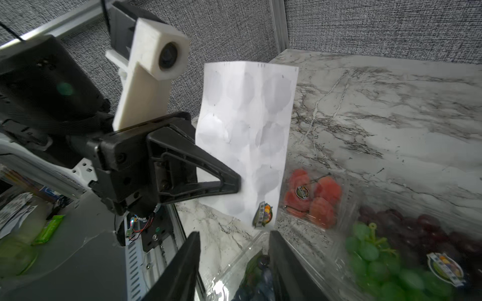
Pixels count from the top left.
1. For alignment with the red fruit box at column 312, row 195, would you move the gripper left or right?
right
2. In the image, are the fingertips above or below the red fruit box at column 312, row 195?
below
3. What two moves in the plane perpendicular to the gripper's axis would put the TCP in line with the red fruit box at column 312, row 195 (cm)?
right 13.5 and down 11.7
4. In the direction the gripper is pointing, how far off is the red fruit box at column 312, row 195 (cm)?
16.7
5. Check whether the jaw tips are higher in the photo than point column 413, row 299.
yes
